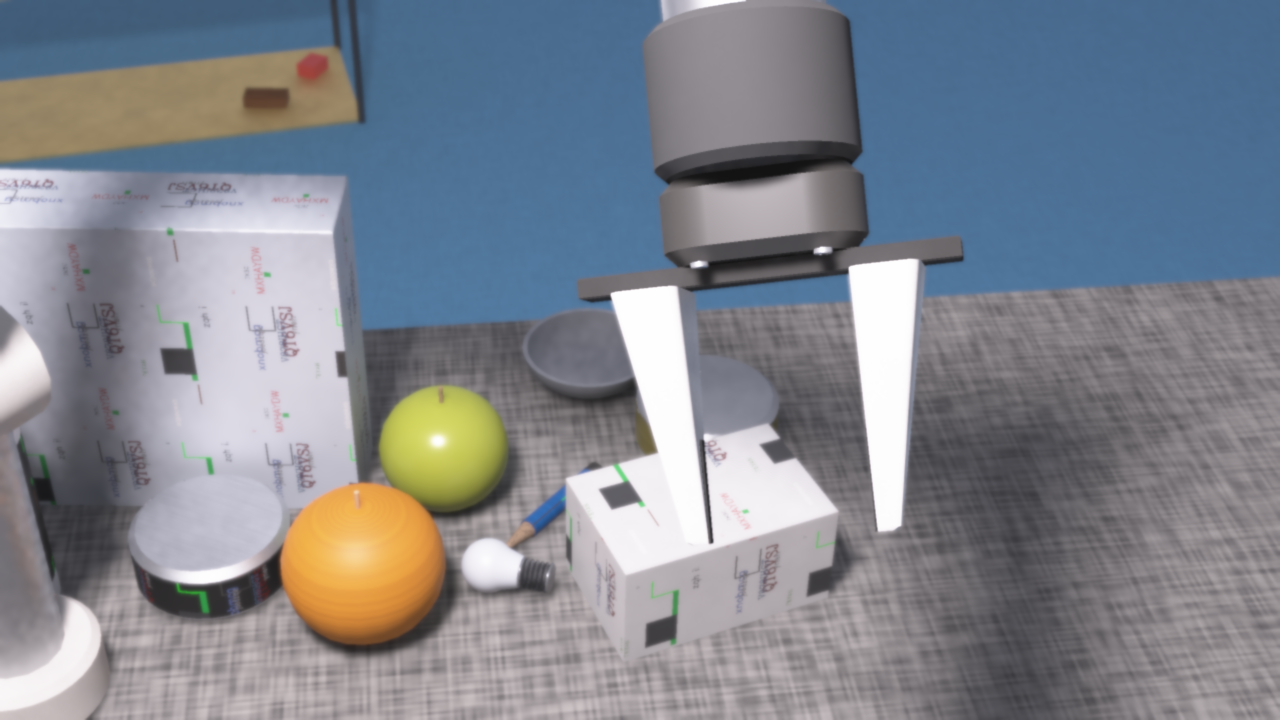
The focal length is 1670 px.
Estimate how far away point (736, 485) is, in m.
0.88
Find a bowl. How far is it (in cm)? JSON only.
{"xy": [580, 353], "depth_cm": 107.3}
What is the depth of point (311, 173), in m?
2.56
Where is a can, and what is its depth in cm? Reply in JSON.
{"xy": [210, 546], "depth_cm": 87.8}
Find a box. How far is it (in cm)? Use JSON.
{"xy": [699, 583], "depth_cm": 85.5}
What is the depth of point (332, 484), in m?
0.94
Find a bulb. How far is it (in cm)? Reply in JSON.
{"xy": [504, 568], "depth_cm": 88.8}
